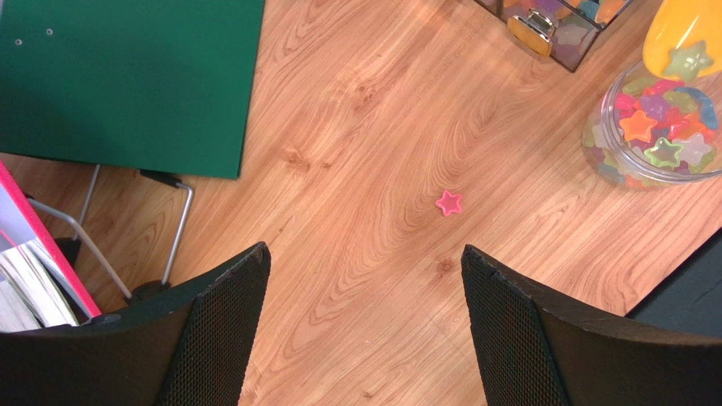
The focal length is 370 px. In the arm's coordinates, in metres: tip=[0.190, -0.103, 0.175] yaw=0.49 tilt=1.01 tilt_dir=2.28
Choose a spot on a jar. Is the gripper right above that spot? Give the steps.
Jar: at (591, 139)
Going straight down, the gripper lands at: (430, 248)
Offset right in the picture ≈ 0.118 m
Offset up in the picture ≈ 0.080 m
Picture right, in the arm's axes = (cos(yaw), sin(yaw)) = (cos(0.49), sin(0.49)) = (0.882, 0.471)
Picture up, in the arm's axes = (-sin(yaw), cos(yaw)) = (-0.471, 0.882)
Move = offset right × picture right + offset up × picture up = 0.118 × (0.882, 0.471) + 0.080 × (-0.471, 0.882) = (0.066, 0.126) m
Goal = tip + move = (0.190, -0.103) + (0.066, 0.126) = (0.256, 0.023) m
Distance to move = √(0.066² + 0.126²) = 0.142 m
Lined up (within 0.02 m)? 0.142 ≥ 0.02, so no
